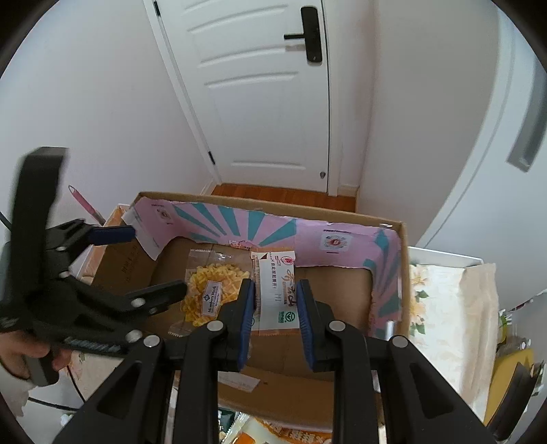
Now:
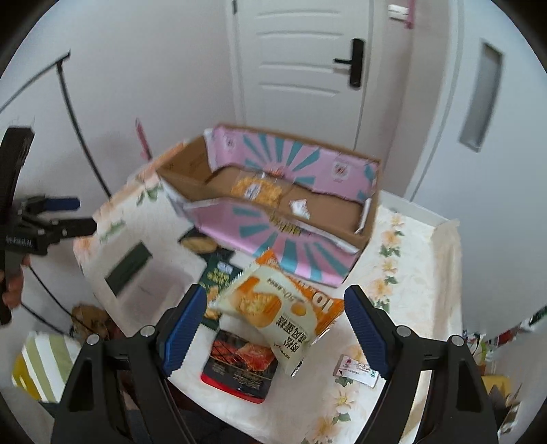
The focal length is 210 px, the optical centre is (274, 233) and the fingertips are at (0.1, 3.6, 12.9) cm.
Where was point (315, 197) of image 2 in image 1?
[302, 272]
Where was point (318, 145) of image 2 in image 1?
[290, 216]
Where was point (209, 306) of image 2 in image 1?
out of view
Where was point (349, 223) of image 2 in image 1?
[358, 305]
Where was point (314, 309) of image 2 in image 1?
out of view
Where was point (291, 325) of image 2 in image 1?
out of view
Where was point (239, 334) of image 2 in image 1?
out of view
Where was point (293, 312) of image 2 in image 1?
out of view
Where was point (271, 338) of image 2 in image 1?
out of view
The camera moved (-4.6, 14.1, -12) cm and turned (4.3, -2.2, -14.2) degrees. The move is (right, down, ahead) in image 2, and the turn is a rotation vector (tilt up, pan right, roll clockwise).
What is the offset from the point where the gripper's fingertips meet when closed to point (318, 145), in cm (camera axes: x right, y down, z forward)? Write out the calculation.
Match in image 1: (290, 216)
Lens distortion: too large to triangulate
Depth by eye ≈ 30.7 cm
Right of the camera ≈ 7.0 cm
Down from the camera ≈ -13.9 cm
Offset = (right, down, depth) - fingertips = (7.0, -13.9, 30.7) - (0.1, 3.6, 12.9) = (6.9, -17.5, 17.8) cm
Between the fingers? no
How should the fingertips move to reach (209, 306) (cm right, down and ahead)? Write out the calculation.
Match in image 1: out of view, so can't triangulate
Depth by eye ≈ 23.1 cm
Right of the camera ≈ -7.7 cm
Down from the camera ≈ 8.7 cm
Offset = (right, down, depth) - fingertips = (-7.7, 8.7, 23.1) - (0.1, 3.6, 12.9) = (-7.8, 5.1, 10.2) cm
Between the fingers? no
